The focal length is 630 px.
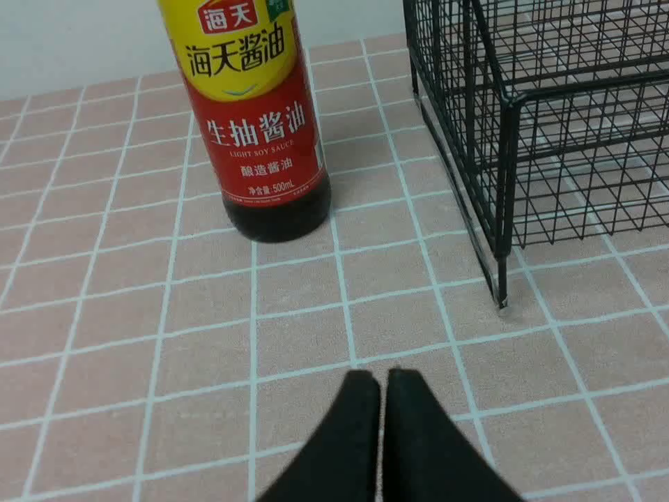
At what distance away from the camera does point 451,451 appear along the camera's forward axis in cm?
8.4

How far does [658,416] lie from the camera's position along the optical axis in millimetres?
259

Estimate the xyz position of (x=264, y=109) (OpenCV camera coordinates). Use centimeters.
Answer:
(-3.4, -7.0, 31.4)

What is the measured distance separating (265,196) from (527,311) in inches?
6.03

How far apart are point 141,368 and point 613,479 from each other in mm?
223

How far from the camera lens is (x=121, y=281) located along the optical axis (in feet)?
1.221

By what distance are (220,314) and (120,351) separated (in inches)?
2.08

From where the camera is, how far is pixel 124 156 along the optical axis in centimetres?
47.5

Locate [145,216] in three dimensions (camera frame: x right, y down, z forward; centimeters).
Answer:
(-12.2, -2.2, 41.7)

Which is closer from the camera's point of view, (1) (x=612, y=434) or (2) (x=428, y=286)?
(1) (x=612, y=434)

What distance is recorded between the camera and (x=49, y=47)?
1.772ft

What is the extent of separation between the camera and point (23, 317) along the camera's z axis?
1.184 feet

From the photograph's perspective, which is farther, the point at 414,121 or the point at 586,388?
the point at 414,121

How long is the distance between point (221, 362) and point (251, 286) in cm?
5.3

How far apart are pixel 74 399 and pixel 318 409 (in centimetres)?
12.1

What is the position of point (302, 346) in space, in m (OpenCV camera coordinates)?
(-0.016, 0.048, 0.317)

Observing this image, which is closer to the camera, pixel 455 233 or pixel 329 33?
pixel 455 233

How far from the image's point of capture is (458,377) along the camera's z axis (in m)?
0.289

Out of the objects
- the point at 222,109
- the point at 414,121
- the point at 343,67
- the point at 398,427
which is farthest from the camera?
the point at 343,67

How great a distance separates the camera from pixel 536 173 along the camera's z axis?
0.391 metres

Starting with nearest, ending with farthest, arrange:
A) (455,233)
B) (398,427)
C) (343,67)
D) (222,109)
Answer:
(398,427) → (222,109) → (455,233) → (343,67)

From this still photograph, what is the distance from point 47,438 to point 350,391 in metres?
0.245

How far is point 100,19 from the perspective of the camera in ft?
1.728
